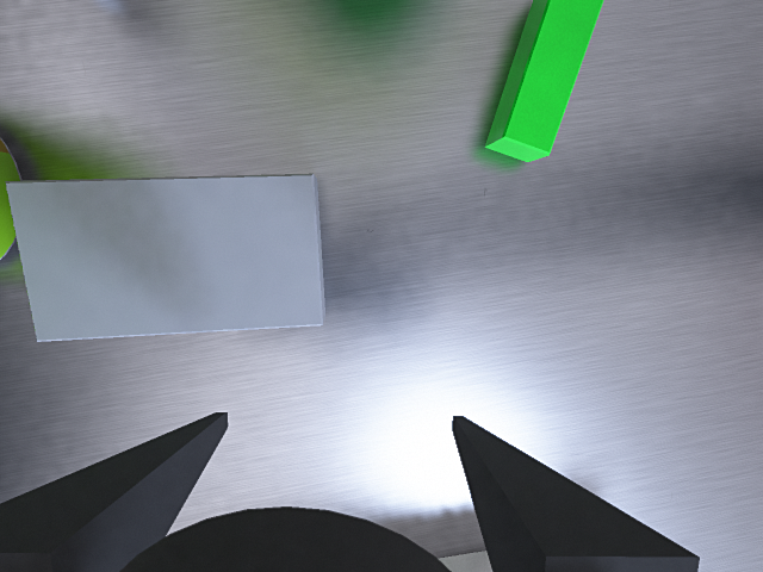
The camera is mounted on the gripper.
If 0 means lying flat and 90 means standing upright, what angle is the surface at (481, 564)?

~90°

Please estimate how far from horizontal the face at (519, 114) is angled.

~1°

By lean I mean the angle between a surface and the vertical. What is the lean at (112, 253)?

~90°

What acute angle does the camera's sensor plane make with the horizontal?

~11°

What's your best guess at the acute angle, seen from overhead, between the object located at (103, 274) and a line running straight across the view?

~2°

